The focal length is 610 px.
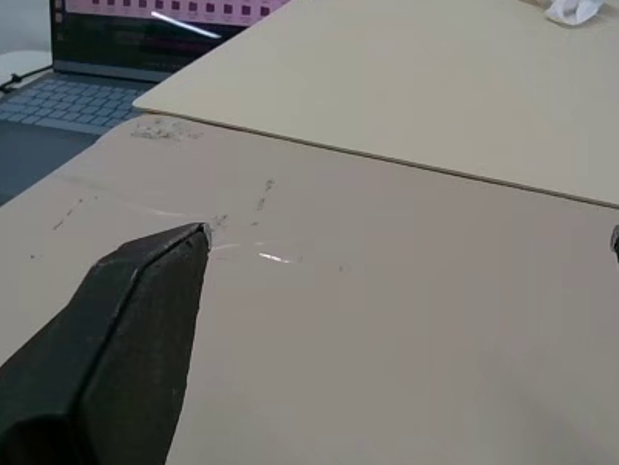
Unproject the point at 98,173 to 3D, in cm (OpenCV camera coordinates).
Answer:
(-8.3, -2.3, 24.9)

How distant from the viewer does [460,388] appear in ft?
0.502

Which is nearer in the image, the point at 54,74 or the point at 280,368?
the point at 280,368

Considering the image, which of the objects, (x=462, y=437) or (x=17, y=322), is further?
(x=17, y=322)

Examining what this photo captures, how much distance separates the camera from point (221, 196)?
0.761ft

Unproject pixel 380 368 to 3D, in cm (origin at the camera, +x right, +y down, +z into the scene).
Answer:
(1.9, 3.6, 16.0)

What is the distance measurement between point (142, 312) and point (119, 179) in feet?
0.595

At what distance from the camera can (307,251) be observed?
20.3 centimetres

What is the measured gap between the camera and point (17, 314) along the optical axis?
0.184m

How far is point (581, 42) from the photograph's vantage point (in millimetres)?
361

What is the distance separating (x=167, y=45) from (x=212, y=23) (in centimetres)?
5.9

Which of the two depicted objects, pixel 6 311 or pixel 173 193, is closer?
pixel 6 311

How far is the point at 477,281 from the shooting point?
0.612 feet

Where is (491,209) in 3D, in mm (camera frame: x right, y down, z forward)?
(66, -8, 217)

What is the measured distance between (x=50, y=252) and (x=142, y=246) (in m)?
0.136

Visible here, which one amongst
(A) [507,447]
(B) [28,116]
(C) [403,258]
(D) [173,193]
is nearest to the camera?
(A) [507,447]

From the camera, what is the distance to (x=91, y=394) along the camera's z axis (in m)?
0.062

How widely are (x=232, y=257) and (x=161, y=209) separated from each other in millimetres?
41

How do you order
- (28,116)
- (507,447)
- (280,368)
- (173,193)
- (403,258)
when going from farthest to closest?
(28,116), (173,193), (403,258), (280,368), (507,447)

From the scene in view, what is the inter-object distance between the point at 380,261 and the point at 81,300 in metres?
0.134

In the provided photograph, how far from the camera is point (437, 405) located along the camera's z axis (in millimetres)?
149

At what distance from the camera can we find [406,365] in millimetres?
160

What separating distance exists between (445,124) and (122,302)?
0.735ft
